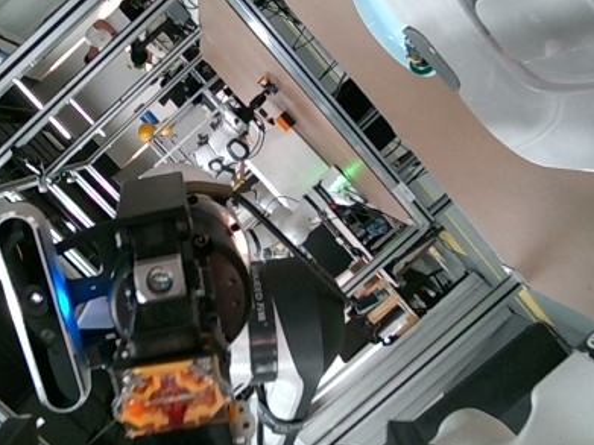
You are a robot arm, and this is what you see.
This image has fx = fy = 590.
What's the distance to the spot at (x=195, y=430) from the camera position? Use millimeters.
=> 190 millimeters
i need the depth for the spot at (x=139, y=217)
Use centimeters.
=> 21.2 centimeters
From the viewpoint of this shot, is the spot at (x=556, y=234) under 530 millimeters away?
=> No
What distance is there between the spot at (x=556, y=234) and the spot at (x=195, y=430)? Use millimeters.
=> 966 millimeters
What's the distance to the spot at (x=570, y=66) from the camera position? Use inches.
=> 12.9 inches
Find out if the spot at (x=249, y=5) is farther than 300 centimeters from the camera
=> No
